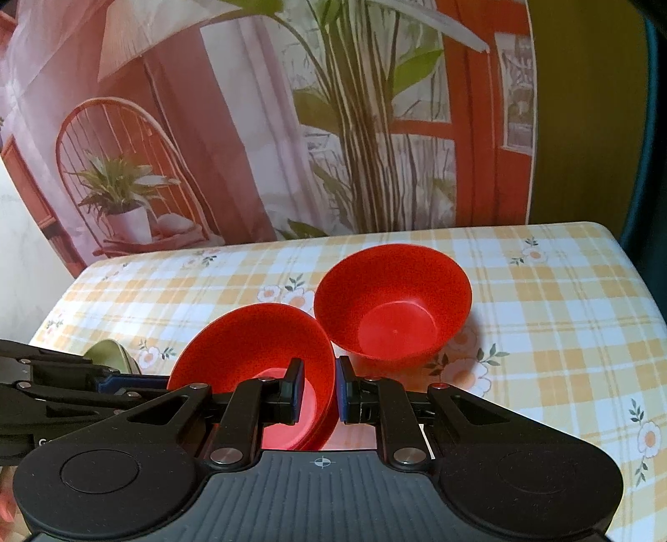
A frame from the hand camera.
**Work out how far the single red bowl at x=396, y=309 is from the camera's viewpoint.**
The camera is 27.7 centimetres from the single red bowl at x=396, y=309.

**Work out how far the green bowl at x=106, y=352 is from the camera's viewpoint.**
The camera is 26.5 centimetres from the green bowl at x=106, y=352.

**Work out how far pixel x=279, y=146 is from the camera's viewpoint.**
The camera is 40.2 centimetres from pixel x=279, y=146.

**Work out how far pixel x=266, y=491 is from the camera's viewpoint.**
The camera is 4.7 centimetres from pixel x=266, y=491.

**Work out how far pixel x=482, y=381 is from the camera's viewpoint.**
The camera is 20.9 centimetres from pixel x=482, y=381.

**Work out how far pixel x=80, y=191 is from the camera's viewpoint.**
The camera is 54.3 centimetres from pixel x=80, y=191.

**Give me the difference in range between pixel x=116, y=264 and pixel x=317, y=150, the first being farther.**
My estimate is 13.3 centimetres.

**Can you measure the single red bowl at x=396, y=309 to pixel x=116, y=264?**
54.0 centimetres

